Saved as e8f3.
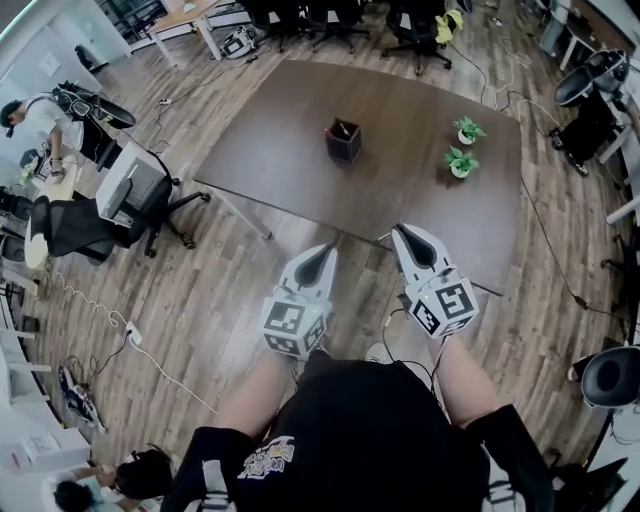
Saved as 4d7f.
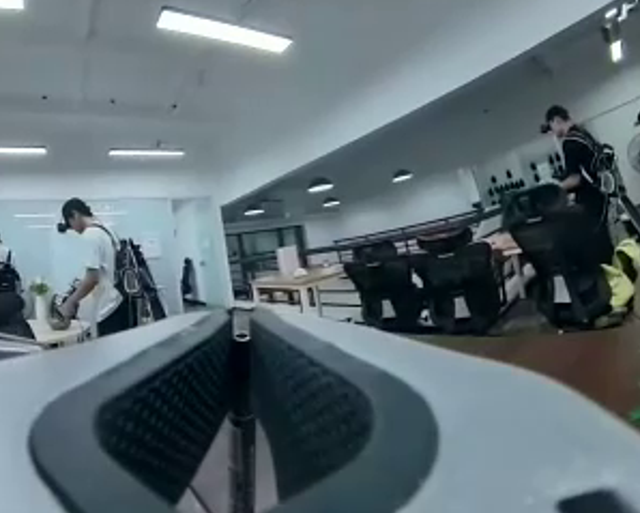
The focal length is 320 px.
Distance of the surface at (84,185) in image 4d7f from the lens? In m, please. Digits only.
4.68
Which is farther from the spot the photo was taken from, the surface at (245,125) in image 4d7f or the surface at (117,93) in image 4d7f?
surface at (245,125) in image 4d7f
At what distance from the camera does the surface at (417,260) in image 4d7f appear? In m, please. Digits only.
2.32
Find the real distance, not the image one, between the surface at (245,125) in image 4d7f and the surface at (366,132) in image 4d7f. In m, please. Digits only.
2.76
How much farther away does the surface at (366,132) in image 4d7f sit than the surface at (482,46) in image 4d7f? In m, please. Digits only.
1.19
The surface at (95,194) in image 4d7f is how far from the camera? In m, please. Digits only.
4.80
